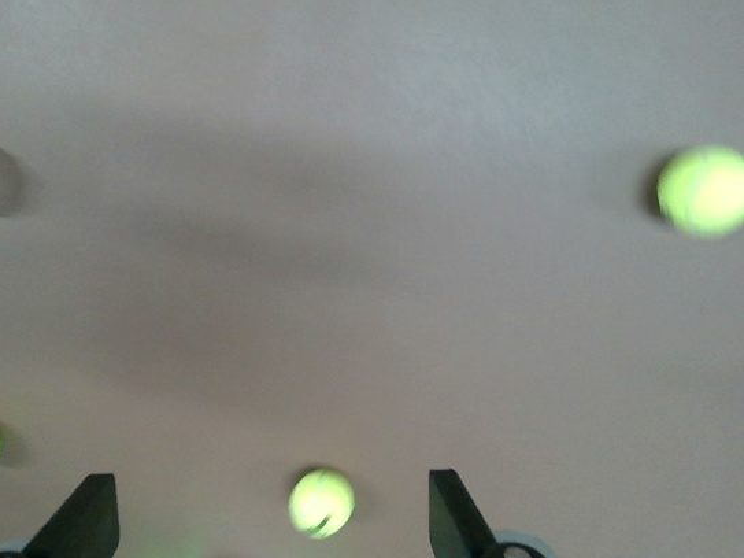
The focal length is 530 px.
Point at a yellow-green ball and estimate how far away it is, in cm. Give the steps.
Position in the image: (322, 496)
Edges: (296, 528), (346, 479)
Span in the image = sqrt((346 - 296)^2 + (528 - 479)^2) = 70 px
Physical span ≈ 7.7 cm
Distance = focal length * physical span / span in the image = 530 * 7.7 / 70 = 58.3 cm
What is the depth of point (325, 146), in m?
0.509
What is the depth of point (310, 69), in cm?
48.8
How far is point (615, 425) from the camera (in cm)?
56.0
